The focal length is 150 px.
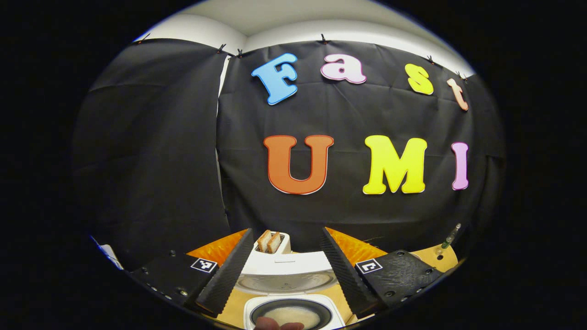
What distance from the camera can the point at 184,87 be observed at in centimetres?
44.8

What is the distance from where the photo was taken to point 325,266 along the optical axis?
0.493 feet

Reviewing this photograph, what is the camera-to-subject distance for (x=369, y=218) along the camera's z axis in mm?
570

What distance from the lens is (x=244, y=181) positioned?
0.681m

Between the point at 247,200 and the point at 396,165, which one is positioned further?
the point at 247,200

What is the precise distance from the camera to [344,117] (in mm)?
573

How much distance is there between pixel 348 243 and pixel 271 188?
0.580 metres

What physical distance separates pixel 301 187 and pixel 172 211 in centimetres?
62.0

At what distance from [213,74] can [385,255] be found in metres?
0.958

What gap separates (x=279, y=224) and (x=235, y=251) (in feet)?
2.053

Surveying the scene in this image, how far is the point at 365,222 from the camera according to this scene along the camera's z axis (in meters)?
0.573

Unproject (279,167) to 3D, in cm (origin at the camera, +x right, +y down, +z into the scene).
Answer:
(-6.4, 0.3, 65.4)

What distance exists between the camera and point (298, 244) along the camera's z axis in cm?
65.1

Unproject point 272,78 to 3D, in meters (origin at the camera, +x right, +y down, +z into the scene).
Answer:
(-0.108, -0.514, 0.616)

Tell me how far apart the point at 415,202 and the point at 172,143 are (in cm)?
115.4

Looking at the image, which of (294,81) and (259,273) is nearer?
(259,273)

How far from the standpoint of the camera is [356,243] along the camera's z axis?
10.2 cm

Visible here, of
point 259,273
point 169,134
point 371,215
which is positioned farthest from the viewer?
point 371,215

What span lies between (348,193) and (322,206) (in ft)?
0.428

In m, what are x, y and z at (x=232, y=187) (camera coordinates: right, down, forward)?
(-0.313, 0.118, 0.698)

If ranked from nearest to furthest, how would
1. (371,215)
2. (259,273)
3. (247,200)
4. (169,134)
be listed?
(259,273), (169,134), (371,215), (247,200)

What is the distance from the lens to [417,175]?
49.2 cm
